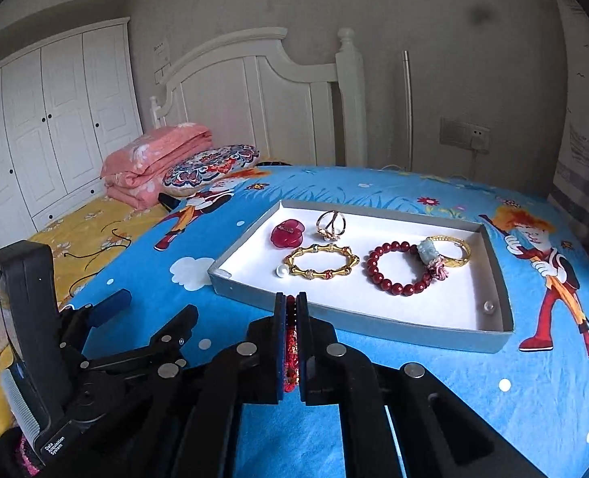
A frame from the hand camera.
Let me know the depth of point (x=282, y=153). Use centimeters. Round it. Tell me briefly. 104 cm, roughly.
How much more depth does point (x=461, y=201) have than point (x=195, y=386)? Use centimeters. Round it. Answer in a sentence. I'd say 31 cm.
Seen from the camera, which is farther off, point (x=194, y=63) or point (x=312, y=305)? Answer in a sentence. Point (x=194, y=63) is the farther one.
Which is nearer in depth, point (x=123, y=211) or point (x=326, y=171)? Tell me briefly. Going with point (x=326, y=171).
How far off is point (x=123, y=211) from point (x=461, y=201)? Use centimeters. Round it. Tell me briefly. Close to 130 cm.
